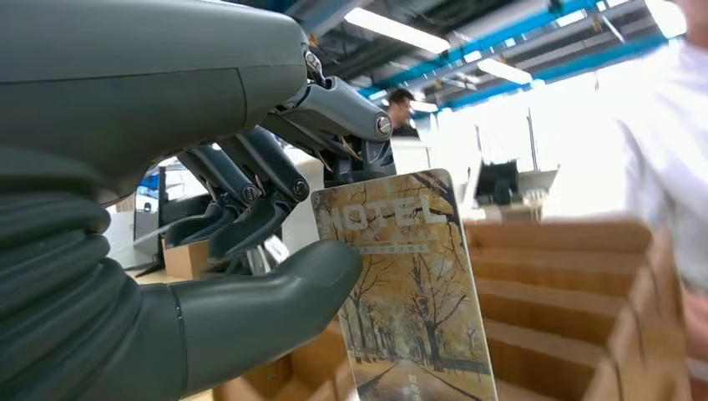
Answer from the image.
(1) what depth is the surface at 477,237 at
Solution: approximately 22.5 cm
